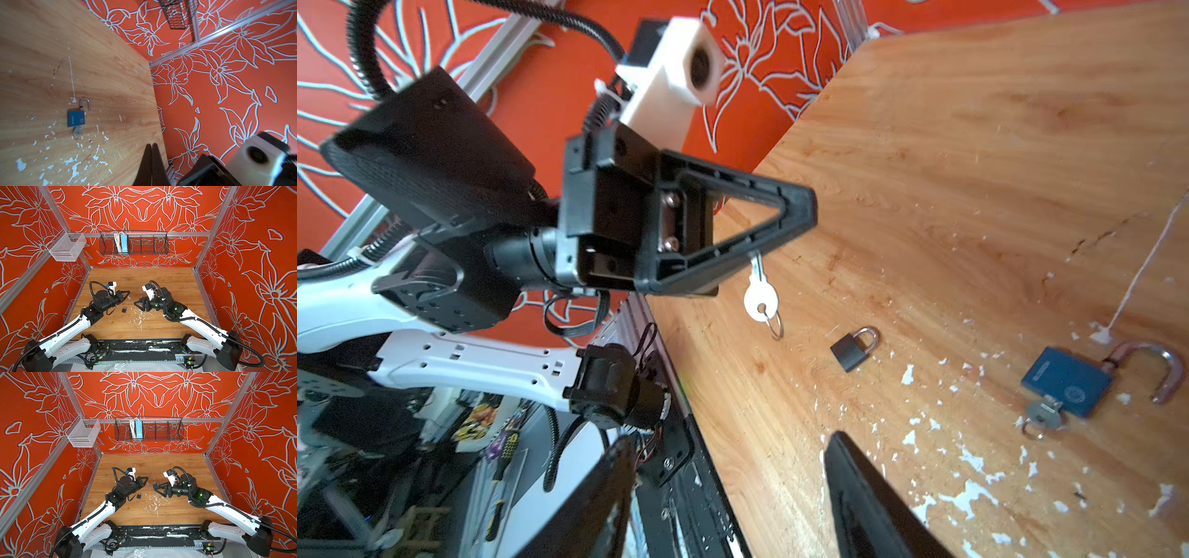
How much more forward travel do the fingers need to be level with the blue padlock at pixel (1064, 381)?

11.0 centimetres.

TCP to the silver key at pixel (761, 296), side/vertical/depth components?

Should be 1.5 centimetres right, 1.1 centimetres up and 6.4 centimetres forward.

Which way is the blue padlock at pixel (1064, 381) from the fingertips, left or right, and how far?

25.1 centimetres right or so.

